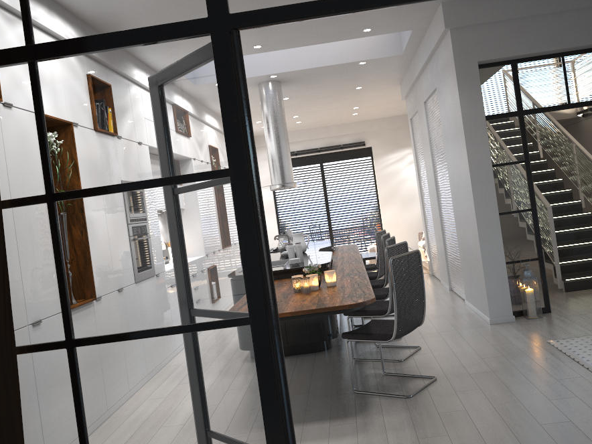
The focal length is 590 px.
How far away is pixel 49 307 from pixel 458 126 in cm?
509

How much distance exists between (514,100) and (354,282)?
113 inches

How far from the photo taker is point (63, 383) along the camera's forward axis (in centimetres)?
212

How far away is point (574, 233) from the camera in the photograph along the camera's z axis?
7.97 m

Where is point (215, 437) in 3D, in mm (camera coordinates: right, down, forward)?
(-275, 742, 2079)

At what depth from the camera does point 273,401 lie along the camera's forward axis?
6.72 feet

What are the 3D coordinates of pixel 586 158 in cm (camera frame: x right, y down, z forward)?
(407, -89, 819)

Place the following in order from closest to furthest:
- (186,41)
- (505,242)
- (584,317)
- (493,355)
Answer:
(186,41) → (493,355) → (584,317) → (505,242)

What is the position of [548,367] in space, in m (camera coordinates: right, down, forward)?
(1.92, 1.10, 4.50)

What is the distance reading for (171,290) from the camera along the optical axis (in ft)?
6.80

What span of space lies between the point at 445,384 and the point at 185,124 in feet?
10.6

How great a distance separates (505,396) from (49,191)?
3270 millimetres

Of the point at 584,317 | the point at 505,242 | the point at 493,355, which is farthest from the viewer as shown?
the point at 505,242

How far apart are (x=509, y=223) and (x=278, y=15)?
4.89 metres

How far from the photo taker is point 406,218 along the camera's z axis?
1441 centimetres

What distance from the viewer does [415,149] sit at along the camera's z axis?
1007cm

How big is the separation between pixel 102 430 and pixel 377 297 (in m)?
4.27

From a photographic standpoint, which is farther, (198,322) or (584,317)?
(584,317)

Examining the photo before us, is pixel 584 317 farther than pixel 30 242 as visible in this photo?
Yes

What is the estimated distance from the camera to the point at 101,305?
6.88 feet

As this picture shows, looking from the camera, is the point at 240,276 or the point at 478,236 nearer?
the point at 240,276

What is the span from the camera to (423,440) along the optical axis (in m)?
3.52

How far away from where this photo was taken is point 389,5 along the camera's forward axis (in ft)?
6.48
